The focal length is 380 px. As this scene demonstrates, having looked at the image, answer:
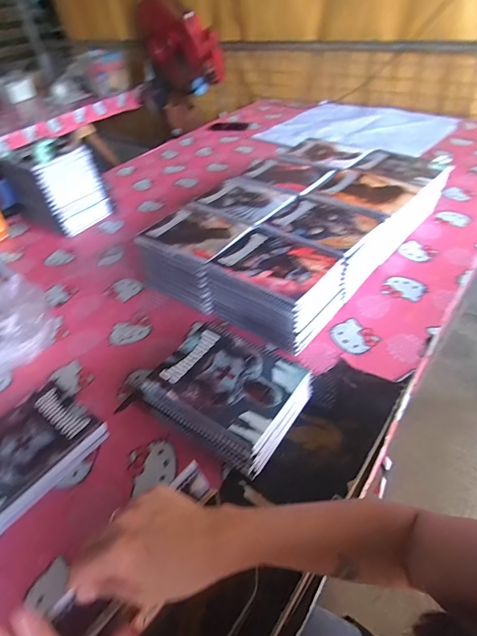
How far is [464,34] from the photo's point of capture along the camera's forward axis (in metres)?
1.599

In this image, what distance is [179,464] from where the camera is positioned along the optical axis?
559 millimetres

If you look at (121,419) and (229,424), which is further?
(121,419)

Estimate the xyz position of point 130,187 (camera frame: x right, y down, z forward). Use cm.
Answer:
(-36.3, -44.0, 127.5)

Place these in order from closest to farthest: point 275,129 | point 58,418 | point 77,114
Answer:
1. point 58,418
2. point 275,129
3. point 77,114

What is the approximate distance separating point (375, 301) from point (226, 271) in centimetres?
31.3

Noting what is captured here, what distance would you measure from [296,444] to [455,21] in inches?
76.06

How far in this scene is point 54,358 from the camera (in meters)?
0.743

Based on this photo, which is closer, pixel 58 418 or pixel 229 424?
pixel 229 424

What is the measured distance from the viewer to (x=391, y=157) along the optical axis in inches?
38.79

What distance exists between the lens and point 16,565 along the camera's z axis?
1.555 ft

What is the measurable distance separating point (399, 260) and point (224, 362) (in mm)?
539

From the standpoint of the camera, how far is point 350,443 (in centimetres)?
55.0

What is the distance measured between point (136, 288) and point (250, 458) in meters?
0.525

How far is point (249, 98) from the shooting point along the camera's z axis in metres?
2.169

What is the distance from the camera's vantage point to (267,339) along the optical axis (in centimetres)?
70.3

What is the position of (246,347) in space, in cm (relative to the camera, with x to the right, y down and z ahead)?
(1.2, 4.6, 60.0)

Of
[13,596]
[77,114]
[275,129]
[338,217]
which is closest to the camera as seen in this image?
[13,596]

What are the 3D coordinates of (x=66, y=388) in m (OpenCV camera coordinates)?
(-0.306, 0.125, 0.675)

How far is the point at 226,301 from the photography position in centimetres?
72.2

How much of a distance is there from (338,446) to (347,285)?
0.323 meters

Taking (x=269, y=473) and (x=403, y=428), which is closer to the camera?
(x=269, y=473)

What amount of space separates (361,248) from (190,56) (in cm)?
171.6
